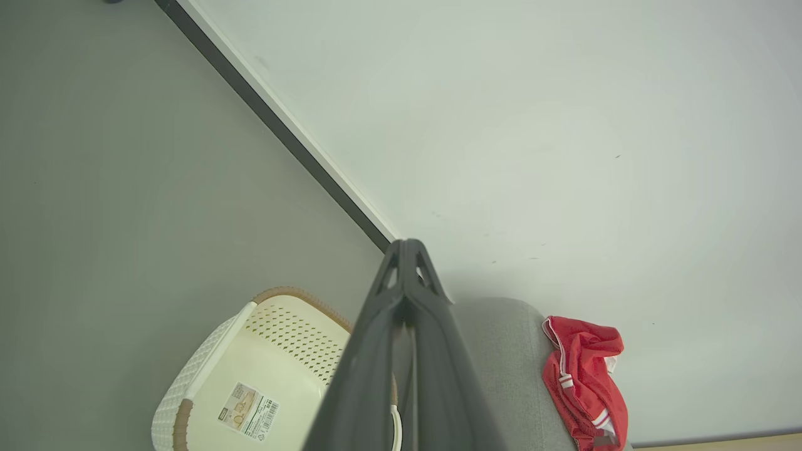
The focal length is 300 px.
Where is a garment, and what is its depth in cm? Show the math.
Location: (589, 343)
Opposite edges: (545, 383), (614, 383)
Span in the image = 614 - 545 = 69 px
True span ~ 12.5 cm
Distance = focal length * true span / span in the image = 300 * 12.5 / 69 = 54.3 cm
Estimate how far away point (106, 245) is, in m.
0.38
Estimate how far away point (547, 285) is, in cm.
80.7
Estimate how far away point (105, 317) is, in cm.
35.0
